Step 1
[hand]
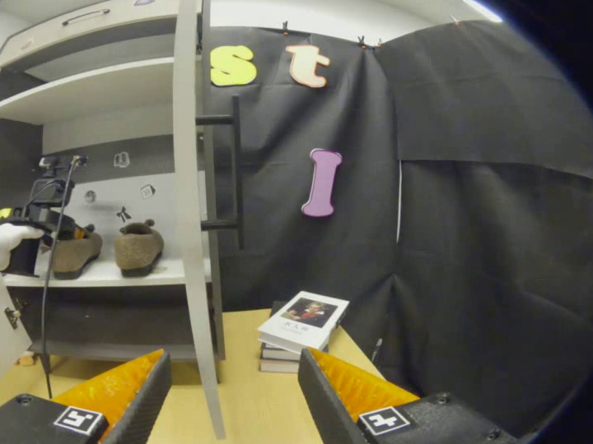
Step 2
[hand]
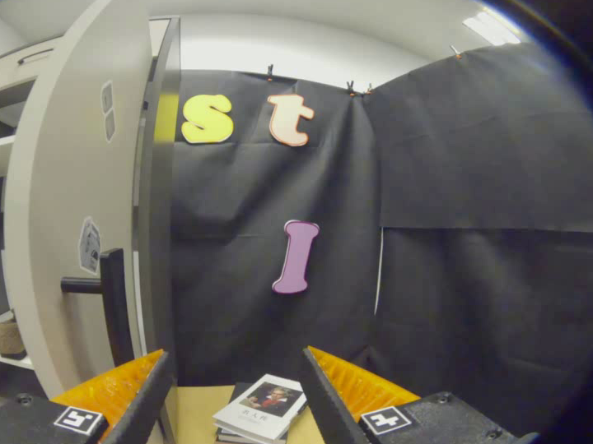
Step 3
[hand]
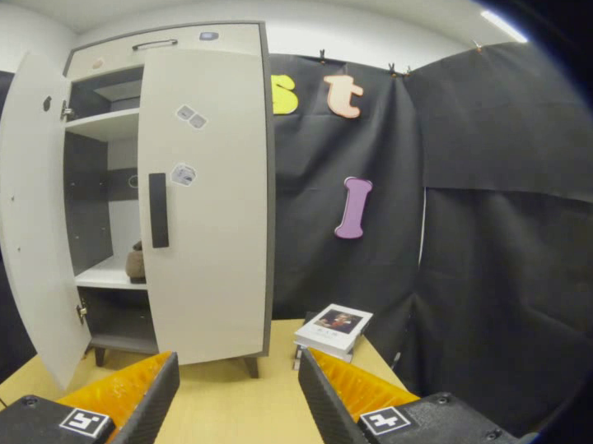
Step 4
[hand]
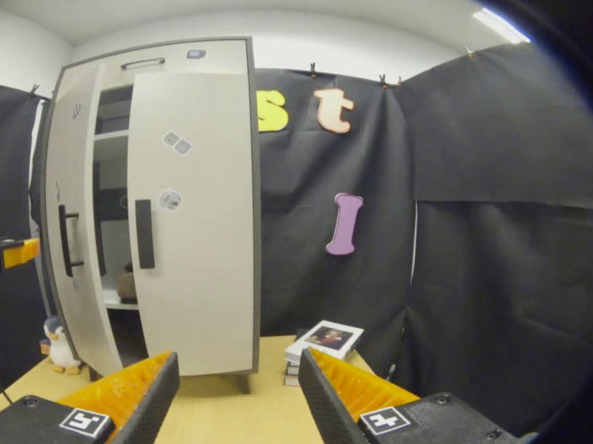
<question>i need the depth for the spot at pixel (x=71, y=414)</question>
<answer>3.8 cm.</answer>
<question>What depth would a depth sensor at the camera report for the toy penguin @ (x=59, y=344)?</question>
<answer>45.8 cm.</answer>
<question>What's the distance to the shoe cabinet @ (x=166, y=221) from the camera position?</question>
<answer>45.9 cm.</answer>
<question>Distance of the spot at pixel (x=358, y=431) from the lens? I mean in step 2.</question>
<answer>6.1 cm.</answer>
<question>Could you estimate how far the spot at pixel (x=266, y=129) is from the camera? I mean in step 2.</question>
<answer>95.3 cm.</answer>
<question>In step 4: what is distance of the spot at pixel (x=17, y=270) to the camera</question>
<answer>64.8 cm.</answer>
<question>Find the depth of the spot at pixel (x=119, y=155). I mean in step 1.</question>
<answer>59.3 cm.</answer>
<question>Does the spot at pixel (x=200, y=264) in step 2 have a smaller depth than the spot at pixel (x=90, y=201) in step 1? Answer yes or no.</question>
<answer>No.</answer>
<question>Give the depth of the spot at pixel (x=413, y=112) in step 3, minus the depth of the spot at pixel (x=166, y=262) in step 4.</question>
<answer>61.8 cm.</answer>
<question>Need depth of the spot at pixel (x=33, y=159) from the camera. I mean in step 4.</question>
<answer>75.5 cm.</answer>
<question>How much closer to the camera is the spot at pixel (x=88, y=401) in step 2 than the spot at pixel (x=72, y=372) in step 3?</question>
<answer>27.6 cm.</answer>
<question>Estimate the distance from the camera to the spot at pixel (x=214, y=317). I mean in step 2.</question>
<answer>80.6 cm.</answer>
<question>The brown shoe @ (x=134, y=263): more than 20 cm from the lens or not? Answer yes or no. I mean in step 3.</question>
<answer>Yes.</answer>
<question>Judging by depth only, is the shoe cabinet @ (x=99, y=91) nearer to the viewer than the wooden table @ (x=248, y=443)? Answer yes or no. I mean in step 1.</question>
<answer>No.</answer>
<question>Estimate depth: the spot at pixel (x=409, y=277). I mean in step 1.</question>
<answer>103.7 cm.</answer>
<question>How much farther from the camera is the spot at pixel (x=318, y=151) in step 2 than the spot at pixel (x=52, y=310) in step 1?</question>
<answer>53.0 cm.</answer>
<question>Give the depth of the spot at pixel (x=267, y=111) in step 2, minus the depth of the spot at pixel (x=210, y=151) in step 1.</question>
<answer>56.7 cm.</answer>
